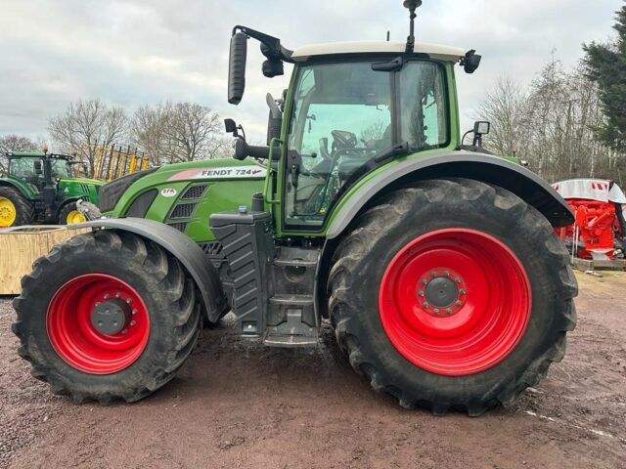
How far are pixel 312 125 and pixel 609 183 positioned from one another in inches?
339

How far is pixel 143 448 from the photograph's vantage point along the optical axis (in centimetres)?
244

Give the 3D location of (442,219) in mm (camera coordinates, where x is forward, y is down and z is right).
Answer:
(2668, -94, 800)

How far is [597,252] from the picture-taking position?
30.3ft

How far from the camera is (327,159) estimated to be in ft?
10.3

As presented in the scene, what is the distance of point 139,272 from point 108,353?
724 mm

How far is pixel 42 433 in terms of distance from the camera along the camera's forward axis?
2604mm

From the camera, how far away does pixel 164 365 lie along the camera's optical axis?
2.89 metres

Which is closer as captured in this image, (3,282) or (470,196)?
(470,196)

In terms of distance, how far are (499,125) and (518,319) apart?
22517 mm

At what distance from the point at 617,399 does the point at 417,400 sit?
1580 millimetres

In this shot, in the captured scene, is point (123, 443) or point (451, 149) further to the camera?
point (451, 149)

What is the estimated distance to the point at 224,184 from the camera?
149 inches

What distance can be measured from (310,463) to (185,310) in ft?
4.15

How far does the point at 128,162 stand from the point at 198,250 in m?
18.6

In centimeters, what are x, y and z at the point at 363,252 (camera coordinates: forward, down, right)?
(267, 11, 31)

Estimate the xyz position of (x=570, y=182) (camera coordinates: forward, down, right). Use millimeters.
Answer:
(9852, -1193, 5877)

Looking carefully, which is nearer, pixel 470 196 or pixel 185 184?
pixel 470 196

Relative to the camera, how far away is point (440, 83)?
314 cm

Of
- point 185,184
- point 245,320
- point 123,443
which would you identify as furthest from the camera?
point 185,184

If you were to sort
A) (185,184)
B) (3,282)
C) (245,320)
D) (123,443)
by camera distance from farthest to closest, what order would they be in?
(3,282), (185,184), (245,320), (123,443)

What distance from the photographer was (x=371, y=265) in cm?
267

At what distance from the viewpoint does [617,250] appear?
32.3ft
